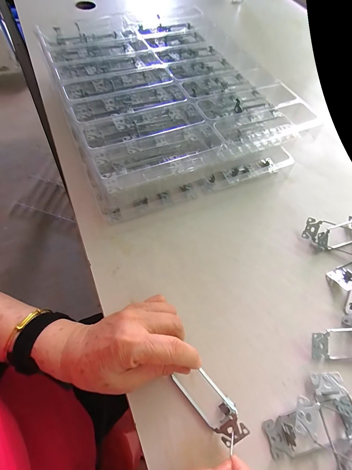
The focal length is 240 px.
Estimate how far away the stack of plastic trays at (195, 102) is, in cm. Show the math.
Endpoints: (89, 179), (314, 113)
Physical size: about 42.9 cm
Apparent size = sqrt((314 - 89)^2 + (179 - 113)^2) = 234 px
Distance from the camera = focal length * physical size / apparent size = 240 * 42.9 / 234 = 44.0 cm
